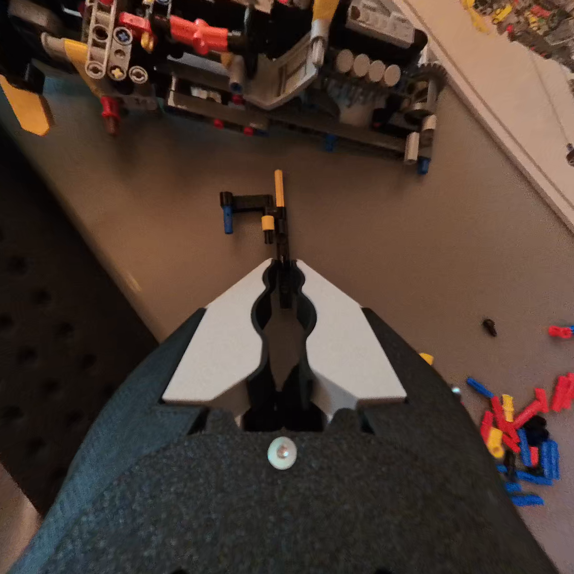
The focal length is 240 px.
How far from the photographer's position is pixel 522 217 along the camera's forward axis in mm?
162

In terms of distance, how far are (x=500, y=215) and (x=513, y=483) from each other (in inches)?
6.97

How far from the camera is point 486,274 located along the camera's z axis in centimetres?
16.2

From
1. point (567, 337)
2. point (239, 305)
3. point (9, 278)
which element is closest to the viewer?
point (239, 305)

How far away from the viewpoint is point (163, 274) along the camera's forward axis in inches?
6.03

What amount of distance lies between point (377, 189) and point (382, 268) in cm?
5.2

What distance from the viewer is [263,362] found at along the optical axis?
7.3 cm

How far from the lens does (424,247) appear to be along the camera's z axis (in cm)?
16.0

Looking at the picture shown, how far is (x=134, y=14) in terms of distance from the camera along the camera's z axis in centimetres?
10.6

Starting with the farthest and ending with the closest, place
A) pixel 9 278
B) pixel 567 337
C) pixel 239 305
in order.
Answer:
pixel 567 337, pixel 9 278, pixel 239 305

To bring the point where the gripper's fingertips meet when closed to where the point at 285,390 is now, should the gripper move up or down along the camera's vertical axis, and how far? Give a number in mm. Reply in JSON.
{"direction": "down", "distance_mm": 82}

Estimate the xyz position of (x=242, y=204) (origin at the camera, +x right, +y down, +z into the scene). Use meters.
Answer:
(-0.027, -0.051, 0.148)

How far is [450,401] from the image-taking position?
0.06 m

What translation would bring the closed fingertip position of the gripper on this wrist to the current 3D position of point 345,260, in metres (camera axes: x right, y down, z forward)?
(0.039, -0.002, 0.006)

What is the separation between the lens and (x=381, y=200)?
159 mm

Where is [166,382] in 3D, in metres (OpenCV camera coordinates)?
(-0.034, 0.027, 0.068)

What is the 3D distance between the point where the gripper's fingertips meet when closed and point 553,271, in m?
0.18

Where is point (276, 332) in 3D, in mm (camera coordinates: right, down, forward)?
(-7, 30, 156)

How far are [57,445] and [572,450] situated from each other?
1.056 ft

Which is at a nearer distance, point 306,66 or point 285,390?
point 306,66

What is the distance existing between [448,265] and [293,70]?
145 mm

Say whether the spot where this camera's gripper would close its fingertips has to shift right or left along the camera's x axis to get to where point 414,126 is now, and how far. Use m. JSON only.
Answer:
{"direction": "right", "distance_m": 0.078}

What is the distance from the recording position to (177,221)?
15.4cm

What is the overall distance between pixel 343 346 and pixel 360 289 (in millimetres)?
87

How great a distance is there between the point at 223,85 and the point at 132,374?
0.14 m

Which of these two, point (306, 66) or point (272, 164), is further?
point (272, 164)
